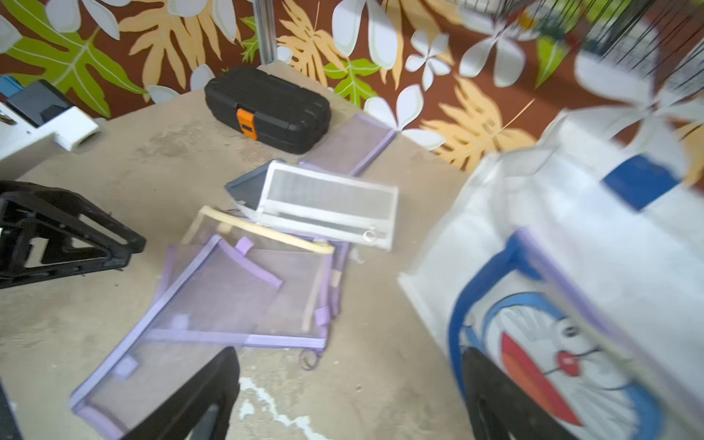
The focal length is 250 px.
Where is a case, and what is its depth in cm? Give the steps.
Pixel: (270, 109)
Opposite edges: (253, 138), (278, 77)
Apparent span = √((278 − 253)² + (138 − 77)²) = 66 px
Real span ≈ 13.1 cm
Distance from the camera = focal length × real span / apparent span = 250 × 13.1 / 66 = 49.6 cm
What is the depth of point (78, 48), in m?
0.46
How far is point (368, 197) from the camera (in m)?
0.40
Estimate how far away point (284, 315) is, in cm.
32.8
